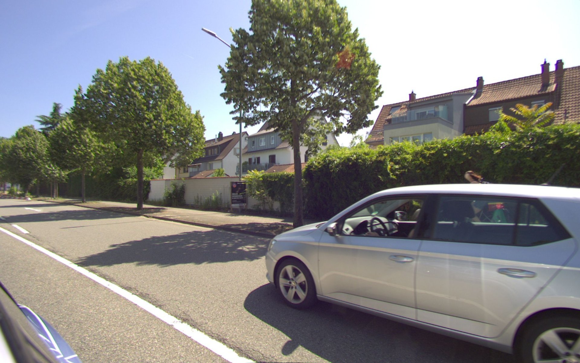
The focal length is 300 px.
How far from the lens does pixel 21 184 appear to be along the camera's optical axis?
165 feet

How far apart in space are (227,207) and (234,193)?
2.13 meters

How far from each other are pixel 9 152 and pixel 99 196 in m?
28.0

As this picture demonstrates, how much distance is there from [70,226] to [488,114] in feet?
103

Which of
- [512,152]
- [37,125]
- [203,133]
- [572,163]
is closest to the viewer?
[572,163]

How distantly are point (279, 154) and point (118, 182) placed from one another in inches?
713

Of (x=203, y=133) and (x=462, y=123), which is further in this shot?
(x=462, y=123)

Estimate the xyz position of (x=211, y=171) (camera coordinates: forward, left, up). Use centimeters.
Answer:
(5430, 1339, 166)

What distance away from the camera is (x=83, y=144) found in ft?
79.4

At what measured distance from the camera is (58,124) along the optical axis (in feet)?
206

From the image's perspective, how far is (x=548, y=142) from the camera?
23.7 ft

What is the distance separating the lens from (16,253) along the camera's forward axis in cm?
763

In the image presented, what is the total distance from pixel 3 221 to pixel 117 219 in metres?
5.52

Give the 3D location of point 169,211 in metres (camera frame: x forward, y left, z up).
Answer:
(20.83, 8.03, -2.12)

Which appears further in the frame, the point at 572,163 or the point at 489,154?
the point at 489,154

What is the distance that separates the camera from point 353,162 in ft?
35.8

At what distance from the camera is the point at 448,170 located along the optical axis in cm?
851

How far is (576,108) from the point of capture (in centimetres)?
2326

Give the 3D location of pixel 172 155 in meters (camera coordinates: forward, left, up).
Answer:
(15.99, 6.00, 1.31)

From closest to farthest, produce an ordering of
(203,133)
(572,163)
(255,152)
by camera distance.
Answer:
1. (572,163)
2. (203,133)
3. (255,152)

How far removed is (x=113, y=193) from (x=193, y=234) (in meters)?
24.4

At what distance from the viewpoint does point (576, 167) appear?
6.74 m

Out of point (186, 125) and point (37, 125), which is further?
point (37, 125)
